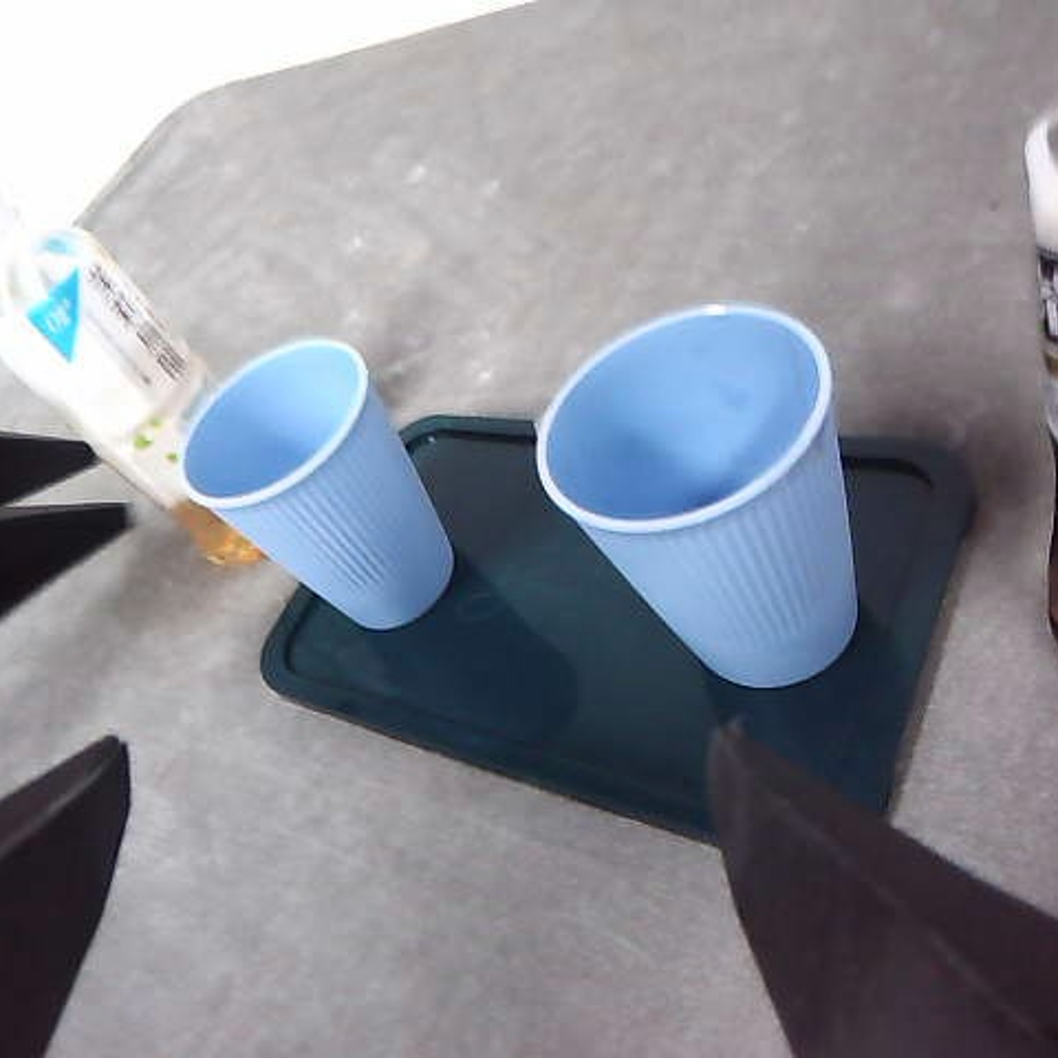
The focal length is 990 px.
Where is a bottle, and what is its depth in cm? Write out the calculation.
Position in the image: (60, 309)
Edge pixels: (75, 426), (166, 334)
Apparent size = √((166 - 75)² + (426 - 334)²) = 129 px
Real size ≈ 5.8 cm
Depth = focal length · real size / apparent size = 990 · 5.8 / 129 = 44.5 cm
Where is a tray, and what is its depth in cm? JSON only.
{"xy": [541, 673], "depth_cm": 37.9}
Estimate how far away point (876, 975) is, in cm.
8.6
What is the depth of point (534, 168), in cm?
60.9
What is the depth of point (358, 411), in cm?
35.2
